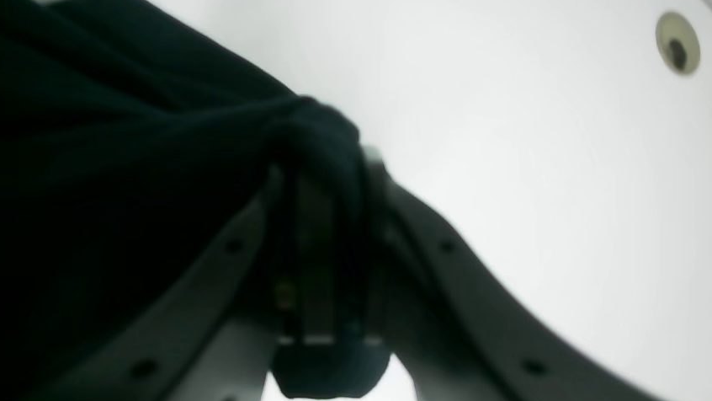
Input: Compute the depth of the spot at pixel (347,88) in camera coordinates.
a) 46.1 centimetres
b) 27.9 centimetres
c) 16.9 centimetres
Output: b
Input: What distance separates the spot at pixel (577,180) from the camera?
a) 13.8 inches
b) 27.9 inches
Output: a
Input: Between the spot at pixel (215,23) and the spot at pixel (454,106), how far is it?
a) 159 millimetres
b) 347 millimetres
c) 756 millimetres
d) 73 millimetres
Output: a
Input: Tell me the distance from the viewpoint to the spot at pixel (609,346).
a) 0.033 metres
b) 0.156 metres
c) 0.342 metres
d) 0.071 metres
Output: c
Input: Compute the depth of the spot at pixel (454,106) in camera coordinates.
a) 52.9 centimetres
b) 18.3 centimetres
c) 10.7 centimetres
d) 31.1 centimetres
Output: d
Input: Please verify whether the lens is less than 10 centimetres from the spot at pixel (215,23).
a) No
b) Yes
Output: a
